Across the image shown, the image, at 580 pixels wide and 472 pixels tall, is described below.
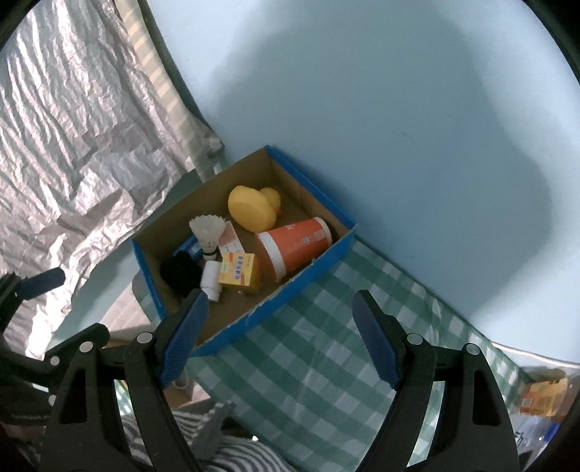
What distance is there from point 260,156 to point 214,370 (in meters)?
0.39

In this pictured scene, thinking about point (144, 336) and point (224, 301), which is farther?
point (224, 301)

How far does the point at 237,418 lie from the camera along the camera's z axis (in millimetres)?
251

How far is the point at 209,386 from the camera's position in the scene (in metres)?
0.27

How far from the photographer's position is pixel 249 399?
274 millimetres

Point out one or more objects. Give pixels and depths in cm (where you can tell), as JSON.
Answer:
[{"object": "white bottle", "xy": [211, 280]}, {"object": "yellow-orange carton", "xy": [237, 272]}, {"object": "orange cup", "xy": [295, 245]}, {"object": "box", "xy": [319, 271]}, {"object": "yellow duck", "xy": [254, 209], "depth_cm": 39.3}, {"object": "white shuttlecock", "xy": [207, 231]}]

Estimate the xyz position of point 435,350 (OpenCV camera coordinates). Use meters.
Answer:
(0.060, 0.045, 0.067)

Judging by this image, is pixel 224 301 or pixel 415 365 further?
pixel 224 301

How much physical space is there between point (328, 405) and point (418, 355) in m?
0.32

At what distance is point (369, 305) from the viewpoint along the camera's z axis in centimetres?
9.3

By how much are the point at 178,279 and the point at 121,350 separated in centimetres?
31.6

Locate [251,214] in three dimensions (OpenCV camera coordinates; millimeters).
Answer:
(-66, -44, 397)

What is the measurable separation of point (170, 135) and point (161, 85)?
0.474 ft

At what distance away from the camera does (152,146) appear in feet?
1.52

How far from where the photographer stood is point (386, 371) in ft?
0.22

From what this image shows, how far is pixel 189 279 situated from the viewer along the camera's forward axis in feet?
1.17

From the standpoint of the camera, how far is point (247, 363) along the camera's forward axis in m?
0.31

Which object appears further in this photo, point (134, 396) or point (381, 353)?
point (381, 353)
